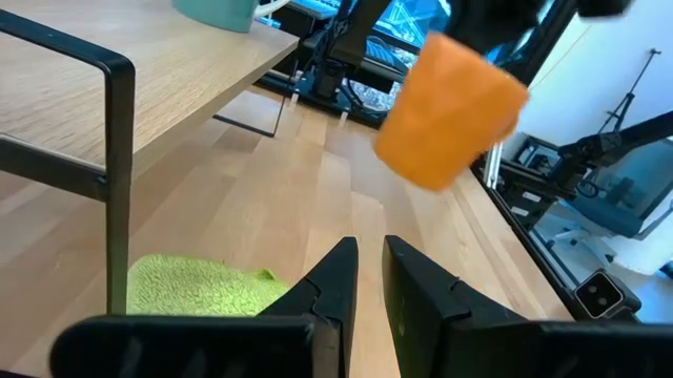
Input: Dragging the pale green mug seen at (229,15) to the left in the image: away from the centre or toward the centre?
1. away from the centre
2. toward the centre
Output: 1. away from the centre
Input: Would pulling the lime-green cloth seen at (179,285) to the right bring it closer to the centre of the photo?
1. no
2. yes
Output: 2. yes
